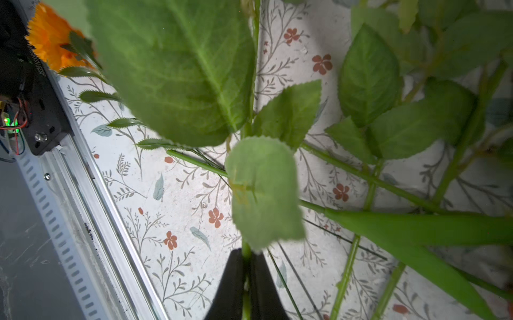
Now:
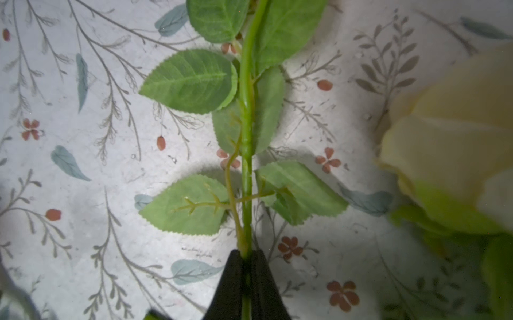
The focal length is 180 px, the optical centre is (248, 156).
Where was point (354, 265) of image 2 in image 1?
[328, 41]
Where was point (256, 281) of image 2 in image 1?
on the gripper
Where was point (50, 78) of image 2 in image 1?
out of view
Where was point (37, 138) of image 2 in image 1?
out of view
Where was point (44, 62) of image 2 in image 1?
out of view
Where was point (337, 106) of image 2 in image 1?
out of view
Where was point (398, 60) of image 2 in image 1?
out of view
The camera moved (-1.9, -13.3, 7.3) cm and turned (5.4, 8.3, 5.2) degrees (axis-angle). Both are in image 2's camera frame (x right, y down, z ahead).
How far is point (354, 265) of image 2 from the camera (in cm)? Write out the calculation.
Match in image 1: (328, 41)
Lens distortion: small, but non-square pixels can throw off triangulation
Depth: about 9.3 cm
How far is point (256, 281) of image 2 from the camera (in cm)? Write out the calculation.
Match in image 1: it moves with the camera, so can't triangulate
Depth: about 7.2 cm
